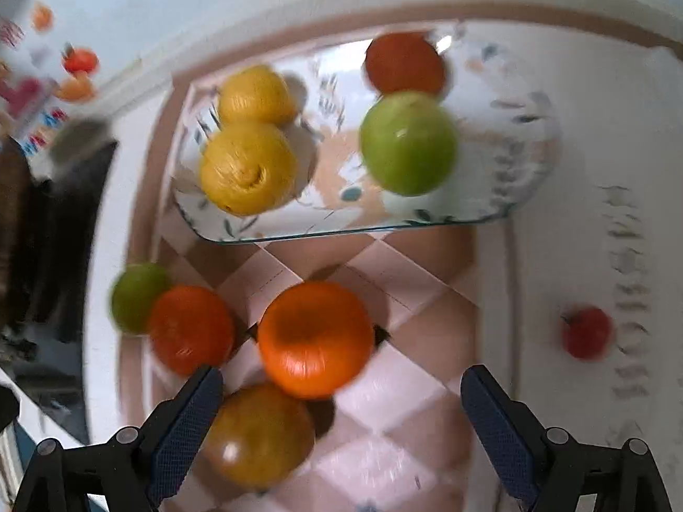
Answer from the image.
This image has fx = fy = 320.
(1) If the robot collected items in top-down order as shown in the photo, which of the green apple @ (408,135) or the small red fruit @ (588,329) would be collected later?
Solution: the small red fruit
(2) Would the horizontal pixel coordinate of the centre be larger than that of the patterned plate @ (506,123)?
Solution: no
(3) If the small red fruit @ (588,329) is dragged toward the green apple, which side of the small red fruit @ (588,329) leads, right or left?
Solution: left
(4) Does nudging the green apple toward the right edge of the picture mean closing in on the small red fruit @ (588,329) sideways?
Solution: yes
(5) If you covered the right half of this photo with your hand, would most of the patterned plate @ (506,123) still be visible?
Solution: no
